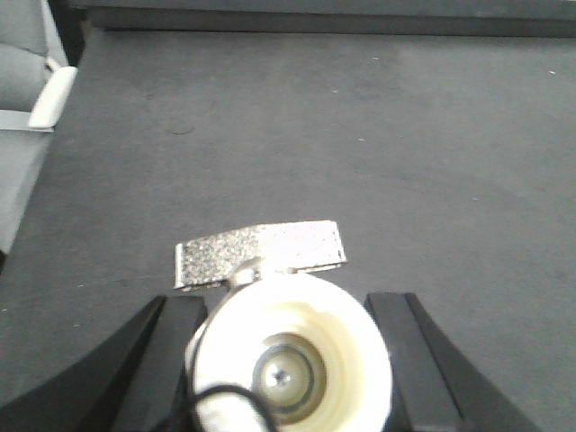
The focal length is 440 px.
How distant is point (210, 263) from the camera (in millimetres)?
177

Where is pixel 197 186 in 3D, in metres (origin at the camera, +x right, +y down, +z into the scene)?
(-0.107, -0.013, 0.595)

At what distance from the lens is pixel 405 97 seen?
2.460ft

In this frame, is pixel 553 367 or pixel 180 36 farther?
pixel 180 36

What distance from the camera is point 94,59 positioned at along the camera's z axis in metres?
0.734

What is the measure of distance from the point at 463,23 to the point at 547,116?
0.786 ft

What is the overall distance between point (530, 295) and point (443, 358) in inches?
19.14

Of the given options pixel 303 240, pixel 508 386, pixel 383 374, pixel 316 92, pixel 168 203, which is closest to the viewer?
pixel 383 374

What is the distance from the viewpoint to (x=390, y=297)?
4.58 inches

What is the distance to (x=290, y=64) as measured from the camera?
0.787 meters

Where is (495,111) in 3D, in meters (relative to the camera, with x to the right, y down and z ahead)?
(0.361, -0.141, 0.743)

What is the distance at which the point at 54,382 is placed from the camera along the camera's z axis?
8.4 cm

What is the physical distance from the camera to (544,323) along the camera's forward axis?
1.585ft

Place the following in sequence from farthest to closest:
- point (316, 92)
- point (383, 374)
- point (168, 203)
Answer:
point (316, 92)
point (168, 203)
point (383, 374)

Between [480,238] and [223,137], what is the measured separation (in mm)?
378

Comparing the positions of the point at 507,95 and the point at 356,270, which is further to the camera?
the point at 507,95

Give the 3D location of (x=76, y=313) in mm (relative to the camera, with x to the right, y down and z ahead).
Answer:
(-208, 122, 464)

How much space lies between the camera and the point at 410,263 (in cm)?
52.9

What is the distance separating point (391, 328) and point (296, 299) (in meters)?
0.024

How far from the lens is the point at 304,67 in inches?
30.90

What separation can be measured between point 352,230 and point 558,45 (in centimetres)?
65.9

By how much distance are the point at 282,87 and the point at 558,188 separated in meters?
0.440

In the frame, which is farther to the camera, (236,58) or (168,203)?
(236,58)
